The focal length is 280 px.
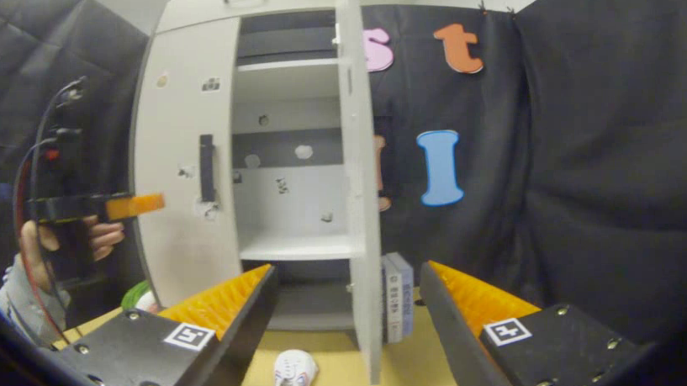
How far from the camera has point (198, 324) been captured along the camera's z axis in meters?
0.09

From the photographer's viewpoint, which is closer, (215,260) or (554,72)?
(215,260)

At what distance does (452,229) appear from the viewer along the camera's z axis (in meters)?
0.98

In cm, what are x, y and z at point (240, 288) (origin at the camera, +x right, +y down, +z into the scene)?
(-5.5, 6.1, 13.1)

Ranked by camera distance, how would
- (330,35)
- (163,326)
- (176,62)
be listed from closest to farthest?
(163,326), (176,62), (330,35)

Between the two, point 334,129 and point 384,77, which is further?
point 384,77

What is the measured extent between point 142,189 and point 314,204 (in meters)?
0.48

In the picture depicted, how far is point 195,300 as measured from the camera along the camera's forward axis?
0.362 feet

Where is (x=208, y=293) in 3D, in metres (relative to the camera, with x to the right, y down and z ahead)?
(-0.069, 0.062, 0.120)

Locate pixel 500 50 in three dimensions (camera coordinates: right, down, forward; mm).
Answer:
(704, -685, 882)

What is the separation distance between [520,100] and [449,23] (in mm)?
503

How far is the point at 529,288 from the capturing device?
91.5cm

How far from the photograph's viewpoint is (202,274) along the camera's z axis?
488 mm

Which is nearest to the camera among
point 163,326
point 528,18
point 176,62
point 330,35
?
point 163,326

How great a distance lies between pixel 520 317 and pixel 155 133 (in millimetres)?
626

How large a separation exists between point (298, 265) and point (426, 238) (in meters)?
0.49

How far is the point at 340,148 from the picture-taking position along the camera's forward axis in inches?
31.03

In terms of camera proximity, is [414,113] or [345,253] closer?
[345,253]

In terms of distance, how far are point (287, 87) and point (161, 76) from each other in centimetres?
33.9

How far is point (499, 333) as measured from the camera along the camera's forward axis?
7.4 centimetres

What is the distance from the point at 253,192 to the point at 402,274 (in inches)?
19.64

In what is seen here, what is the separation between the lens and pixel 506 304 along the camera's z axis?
0.10m

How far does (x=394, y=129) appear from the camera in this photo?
95.9cm
